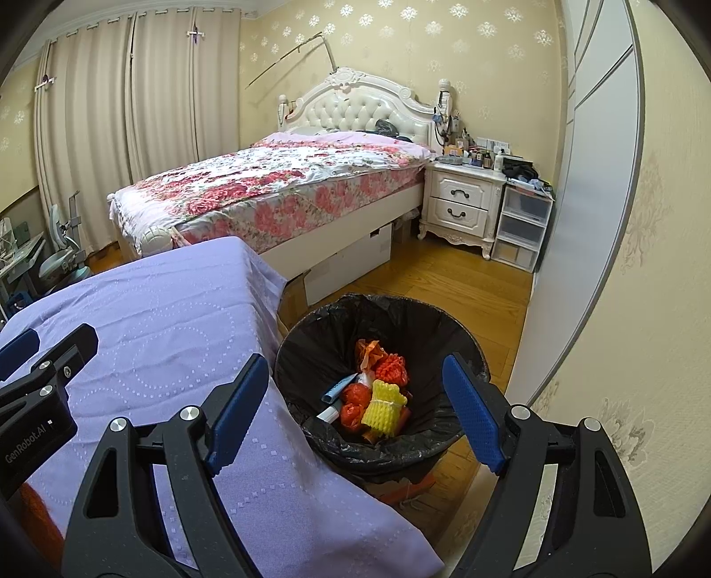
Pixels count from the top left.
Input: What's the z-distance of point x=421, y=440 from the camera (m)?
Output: 0.25
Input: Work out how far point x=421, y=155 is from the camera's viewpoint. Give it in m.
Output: 1.50
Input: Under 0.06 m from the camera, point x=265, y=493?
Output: nope
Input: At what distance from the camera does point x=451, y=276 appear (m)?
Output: 1.54
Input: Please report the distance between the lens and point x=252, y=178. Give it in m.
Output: 0.88
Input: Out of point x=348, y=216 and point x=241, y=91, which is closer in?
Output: point x=348, y=216
